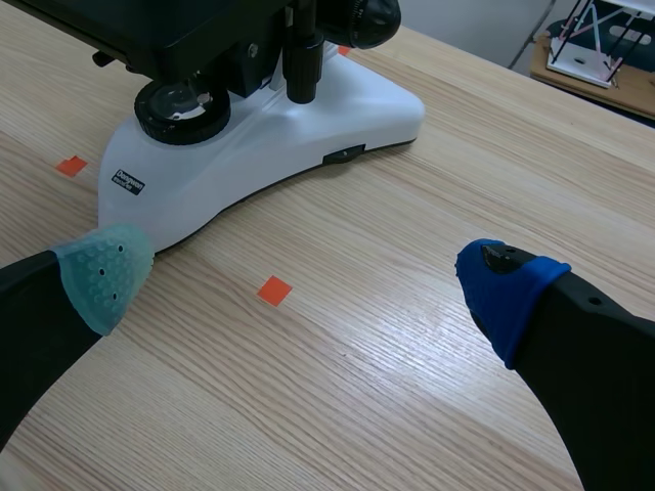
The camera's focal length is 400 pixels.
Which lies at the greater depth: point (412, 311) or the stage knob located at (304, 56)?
point (412, 311)
